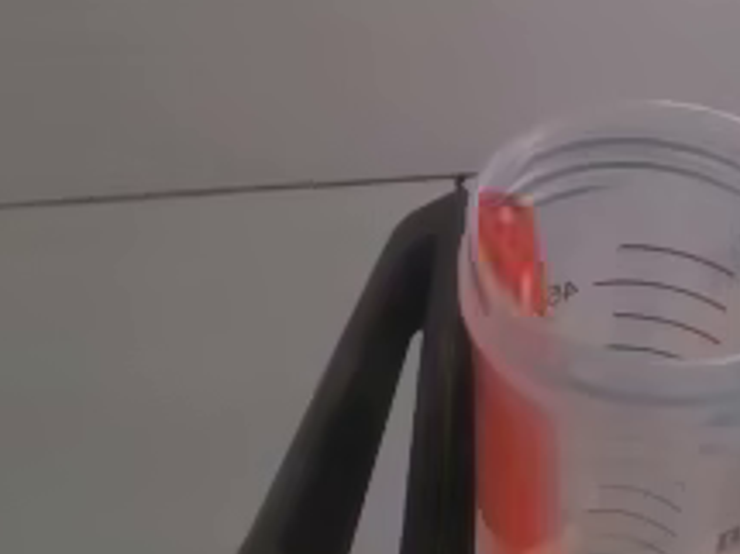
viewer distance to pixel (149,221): 117 centimeters
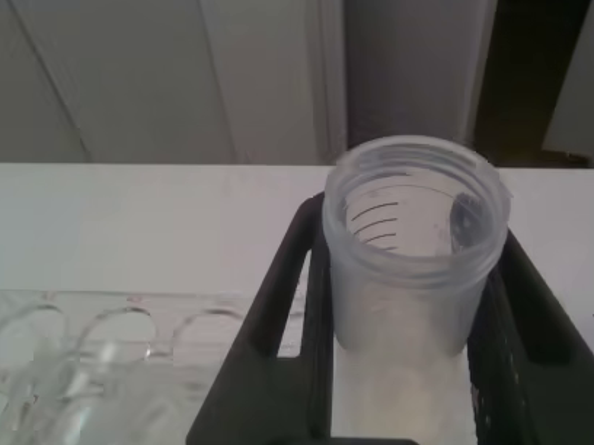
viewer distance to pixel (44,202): 35 centimeters
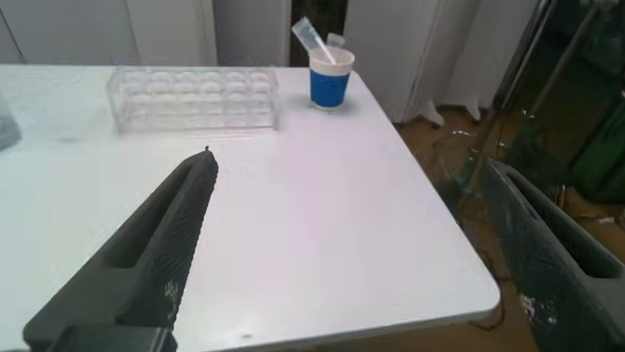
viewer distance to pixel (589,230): 147 centimeters
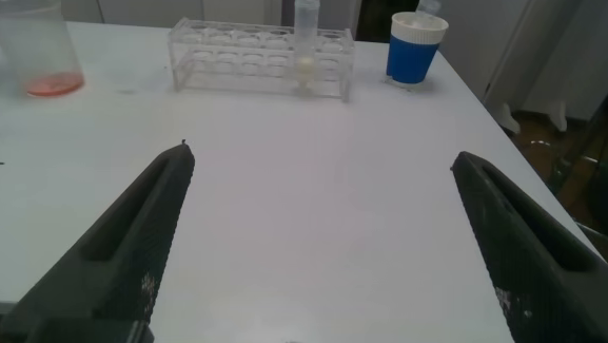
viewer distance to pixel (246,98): 46 centimeters
